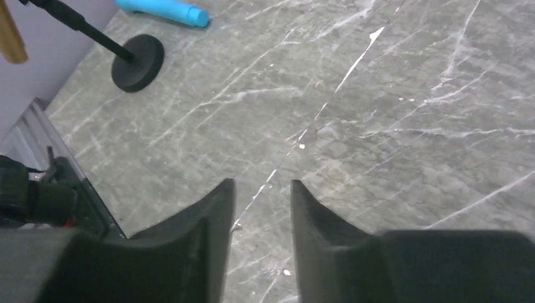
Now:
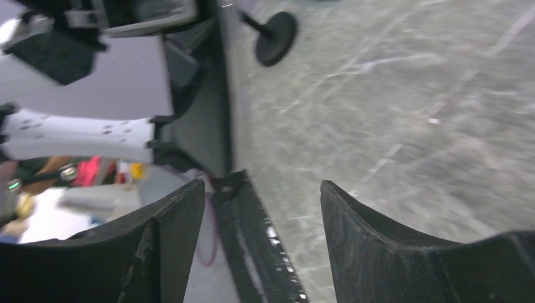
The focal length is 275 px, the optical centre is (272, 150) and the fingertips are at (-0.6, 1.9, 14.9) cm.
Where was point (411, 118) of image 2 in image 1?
[282, 144]
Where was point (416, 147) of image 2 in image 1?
[289, 171]
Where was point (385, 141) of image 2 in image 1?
[263, 168]
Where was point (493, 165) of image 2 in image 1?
[349, 181]
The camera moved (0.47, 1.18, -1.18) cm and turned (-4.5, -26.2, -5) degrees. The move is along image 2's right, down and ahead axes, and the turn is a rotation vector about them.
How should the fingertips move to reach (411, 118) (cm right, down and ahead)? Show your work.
Match in image 1: (282, 144)
Lens distortion: small, but the parallax is too slight for a reliable depth
Depth by eye ≈ 30.9 cm
Right of the camera = (x - centre x) * depth / focal length = (411 - 272) * 30.9 / 275 = 15.6 cm
Down from the camera = (y - centre y) * depth / focal length = (118 - 150) * 30.9 / 275 = -3.6 cm
From the fingertips = (right, down, depth) - fingertips = (15.6, -3.6, 30.9) - (-0.6, 1.9, 14.9) = (16.2, -5.5, 16.0) cm
Between the fingers? no
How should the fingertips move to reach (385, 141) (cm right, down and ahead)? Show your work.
Match in image 1: (263, 168)
Lens distortion: small, but the parallax is too slight for a reliable depth
Depth by eye ≈ 32.4 cm
Right of the camera = (x - centre x) * depth / focal length = (385 - 272) * 32.4 / 275 = 13.3 cm
Down from the camera = (y - centre y) * depth / focal length = (141 - 150) * 32.4 / 275 = -1.1 cm
From the fingertips = (right, down, depth) - fingertips = (13.3, -1.1, 32.4) - (-0.6, 1.9, 14.9) = (13.9, -3.0, 17.5) cm
Between the fingers? no
